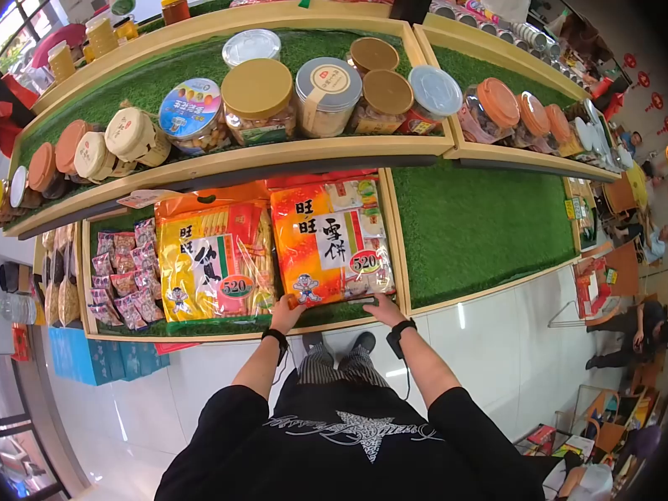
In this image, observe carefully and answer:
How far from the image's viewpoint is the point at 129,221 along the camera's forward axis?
67.2 cm

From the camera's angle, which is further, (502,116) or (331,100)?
(502,116)

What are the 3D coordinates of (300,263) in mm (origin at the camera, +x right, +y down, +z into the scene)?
(-93, 35, 700)

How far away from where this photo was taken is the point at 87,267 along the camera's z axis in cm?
62.7

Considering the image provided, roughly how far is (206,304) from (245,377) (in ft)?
1.24

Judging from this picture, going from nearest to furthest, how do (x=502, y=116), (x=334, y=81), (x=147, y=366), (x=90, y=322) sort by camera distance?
(x=334, y=81) < (x=502, y=116) < (x=90, y=322) < (x=147, y=366)

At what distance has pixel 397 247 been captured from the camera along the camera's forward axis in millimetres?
759

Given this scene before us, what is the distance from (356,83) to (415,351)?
455 millimetres

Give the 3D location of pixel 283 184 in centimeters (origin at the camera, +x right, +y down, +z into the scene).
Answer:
(-14.9, -19.5, 72.8)

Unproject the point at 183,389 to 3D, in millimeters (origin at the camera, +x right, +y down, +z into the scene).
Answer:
(-856, 818, 1133)

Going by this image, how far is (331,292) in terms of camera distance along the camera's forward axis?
0.70 meters

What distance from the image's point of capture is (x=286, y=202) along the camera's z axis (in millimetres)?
706

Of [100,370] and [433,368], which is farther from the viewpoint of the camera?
[100,370]

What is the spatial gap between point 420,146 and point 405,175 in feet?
1.44

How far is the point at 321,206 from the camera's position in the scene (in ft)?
2.34

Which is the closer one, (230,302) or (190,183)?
(190,183)

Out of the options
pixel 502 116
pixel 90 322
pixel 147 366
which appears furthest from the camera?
pixel 147 366

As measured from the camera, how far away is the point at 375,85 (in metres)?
0.28

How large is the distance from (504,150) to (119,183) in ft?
2.44

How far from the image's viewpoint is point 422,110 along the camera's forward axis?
1.062 ft

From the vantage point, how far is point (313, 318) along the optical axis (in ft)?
2.46

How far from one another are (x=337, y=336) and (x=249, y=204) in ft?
3.00

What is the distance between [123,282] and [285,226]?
0.58 metres
